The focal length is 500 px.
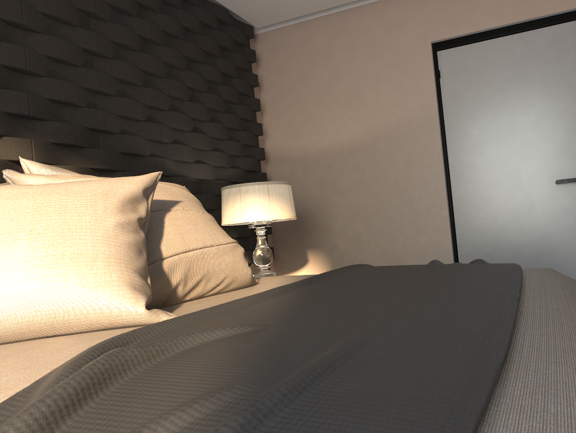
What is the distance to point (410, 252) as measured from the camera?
11.9 feet

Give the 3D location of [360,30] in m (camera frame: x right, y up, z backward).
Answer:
(0.56, 1.44, -3.80)

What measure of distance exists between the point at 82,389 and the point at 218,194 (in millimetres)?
2853

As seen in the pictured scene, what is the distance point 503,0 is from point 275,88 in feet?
6.12

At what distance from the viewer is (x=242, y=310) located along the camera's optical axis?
105 centimetres

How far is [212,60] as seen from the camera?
3.57 metres

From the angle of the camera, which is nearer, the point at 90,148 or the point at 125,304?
the point at 125,304

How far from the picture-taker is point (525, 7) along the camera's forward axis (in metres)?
3.22

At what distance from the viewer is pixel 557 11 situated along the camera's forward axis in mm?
3131

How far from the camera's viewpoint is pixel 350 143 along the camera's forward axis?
385cm

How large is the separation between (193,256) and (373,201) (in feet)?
8.20

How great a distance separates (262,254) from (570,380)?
8.28 ft

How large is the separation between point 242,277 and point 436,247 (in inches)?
89.4

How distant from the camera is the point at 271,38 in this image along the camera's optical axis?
4.17 metres

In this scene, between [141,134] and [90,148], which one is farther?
[141,134]

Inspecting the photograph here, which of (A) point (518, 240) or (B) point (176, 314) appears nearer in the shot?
(B) point (176, 314)

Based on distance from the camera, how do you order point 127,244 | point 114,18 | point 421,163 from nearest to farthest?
point 127,244
point 114,18
point 421,163

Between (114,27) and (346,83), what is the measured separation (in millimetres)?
1769

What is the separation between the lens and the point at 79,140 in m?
2.47

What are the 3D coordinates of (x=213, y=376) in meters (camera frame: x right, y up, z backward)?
(-0.09, -0.20, -0.64)

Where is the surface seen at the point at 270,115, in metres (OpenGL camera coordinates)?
(-0.14, 0.85, -4.19)

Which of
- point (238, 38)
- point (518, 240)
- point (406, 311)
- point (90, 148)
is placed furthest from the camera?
point (238, 38)

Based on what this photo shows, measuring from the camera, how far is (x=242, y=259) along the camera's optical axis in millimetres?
1633
